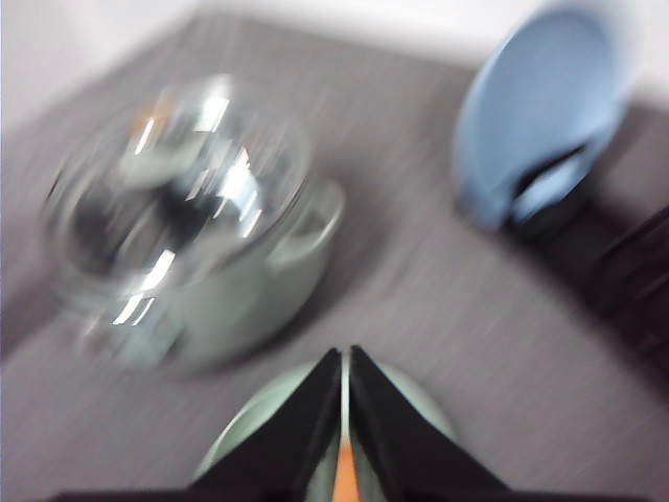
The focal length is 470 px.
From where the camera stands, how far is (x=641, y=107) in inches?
22.35

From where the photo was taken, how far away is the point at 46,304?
1.689ft

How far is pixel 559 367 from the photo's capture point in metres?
0.398

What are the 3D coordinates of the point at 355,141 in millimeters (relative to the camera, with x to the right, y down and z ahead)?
(16, -140, 614)

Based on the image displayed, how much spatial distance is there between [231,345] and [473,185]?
0.275m

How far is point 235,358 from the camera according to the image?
1.467 ft

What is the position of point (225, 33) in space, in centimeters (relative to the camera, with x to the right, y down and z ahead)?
(-20.3, -37.0, 81.6)

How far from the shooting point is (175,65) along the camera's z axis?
0.781m

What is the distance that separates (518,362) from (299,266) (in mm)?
206

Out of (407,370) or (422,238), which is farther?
(422,238)

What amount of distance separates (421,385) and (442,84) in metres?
0.436

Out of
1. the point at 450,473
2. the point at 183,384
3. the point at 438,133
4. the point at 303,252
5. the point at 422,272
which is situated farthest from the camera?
the point at 438,133

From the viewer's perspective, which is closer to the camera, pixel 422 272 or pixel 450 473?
pixel 450 473

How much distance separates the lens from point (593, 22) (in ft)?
1.442

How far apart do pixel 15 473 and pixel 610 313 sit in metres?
0.534

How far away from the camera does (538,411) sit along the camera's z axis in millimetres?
379

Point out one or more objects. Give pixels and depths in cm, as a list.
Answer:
- potato (345,483): 32.4 cm

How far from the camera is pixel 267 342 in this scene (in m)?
0.452
